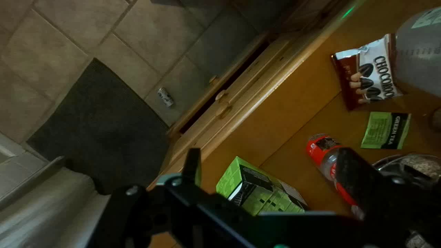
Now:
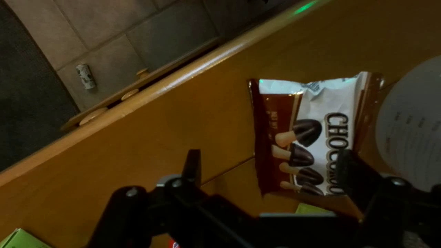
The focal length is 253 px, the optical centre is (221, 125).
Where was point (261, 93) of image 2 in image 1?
[338, 59]
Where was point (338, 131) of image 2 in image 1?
[381, 64]
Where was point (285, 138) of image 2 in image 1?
[356, 76]
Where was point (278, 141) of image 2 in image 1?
[353, 79]
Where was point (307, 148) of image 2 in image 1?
[368, 77]
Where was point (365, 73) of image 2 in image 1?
[387, 35]
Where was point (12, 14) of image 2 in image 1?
[105, 67]
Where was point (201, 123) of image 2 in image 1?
[310, 83]
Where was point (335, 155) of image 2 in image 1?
[384, 76]
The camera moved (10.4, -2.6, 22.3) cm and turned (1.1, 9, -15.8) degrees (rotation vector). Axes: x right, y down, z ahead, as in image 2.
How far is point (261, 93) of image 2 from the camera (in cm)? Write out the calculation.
In image 1: (338, 59)
Lens distortion: small
With the camera's turn undone = (338, 59) rotated by (-1.1, -9, 15.8) degrees = (305, 95)
Shift in x = 305 - 261 = 44 px
Pixels from centre = 305 - 221 = 84 px
Depth = (focal length * move right - pixels from centre * move ahead) / shift = (253 * 10.4 - 84 * 22.3) / 44 = (2631.2 - 1873.2) / 44 = 758 / 44 = 17.2 cm
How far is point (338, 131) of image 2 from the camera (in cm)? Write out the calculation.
In image 1: (381, 64)
Lens distortion: small
With the camera's turn undone = (381, 64) rotated by (-1.1, -9, 15.8) degrees = (339, 111)
Shift in y = 111 - 131 = -20 px
Pixels from centre = 111 - 125 = -14 px
Depth = (focal length * move down - pixels from centre * move ahead) / shift = (253 * (-2.6) - (-14) * 22.3) / (-20) = (-657.8 - (-312.2)) / (-20) = -345.6 / (-20) = 17.3 cm
